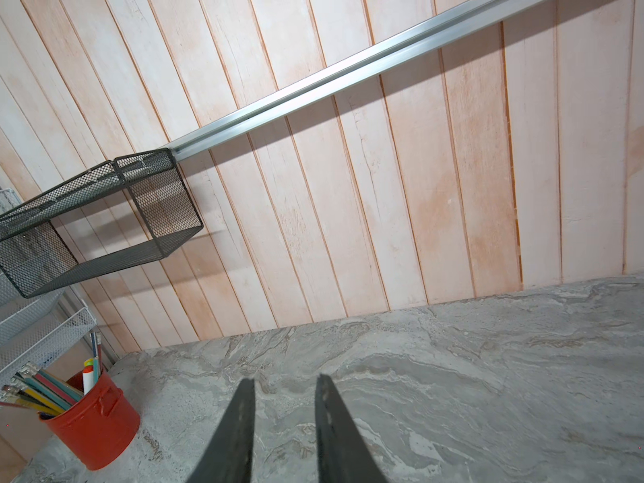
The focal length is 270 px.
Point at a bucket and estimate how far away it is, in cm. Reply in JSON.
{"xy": [98, 426], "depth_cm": 42.3}
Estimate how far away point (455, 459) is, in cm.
28.0
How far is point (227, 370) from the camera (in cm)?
52.3
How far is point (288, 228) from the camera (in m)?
0.493
